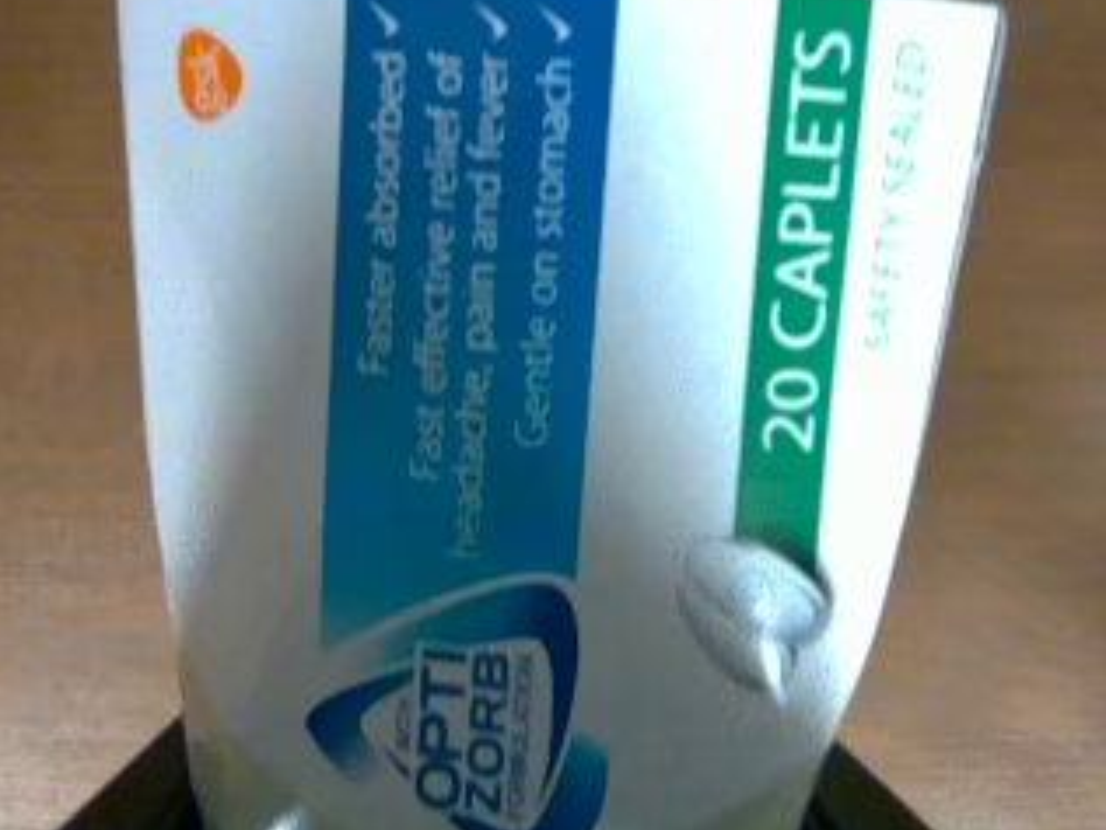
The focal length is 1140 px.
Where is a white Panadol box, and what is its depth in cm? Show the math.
Position in the image: (554, 197)
Edges: (152, 462), (915, 462)
Span in the image = 915 − 152 = 763 px
Real span ≈ 4.7 cm
Distance = focal length × real span / span in the image = 1140 × 4.7 / 763 = 7.0 cm
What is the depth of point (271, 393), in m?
0.07
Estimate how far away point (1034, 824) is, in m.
0.23
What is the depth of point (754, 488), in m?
0.07
